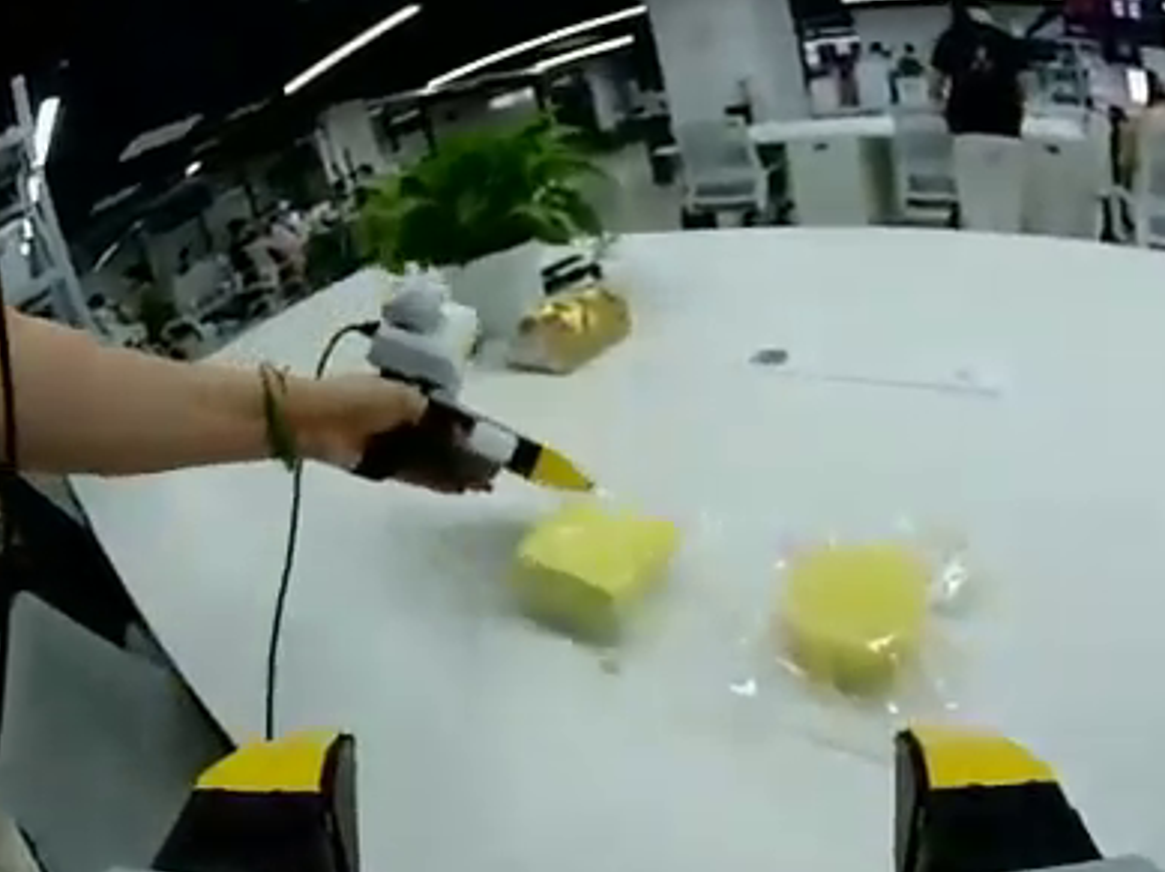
Compared with 6 centimeters, is the bare block seen at <594, 564> narrower?
Answer:
Nope.
So if the gold bag seen at <570, 319> were to go to where the bare block seen at <594, 564> is, what's that move in the camera's left/right, up/down and forward/back?
Answer:
Right 4.7 centimeters, then down 23.5 centimeters, then back 36.4 centimeters.
In image coordinates, must the potted plant move up or down to reach the bare block seen at <594, 564>?
Answer:
Down.
Seen from the camera, does the bare block seen at <594, 564> have to move closer or farther to get over to the potted plant?
Answer:
Farther.
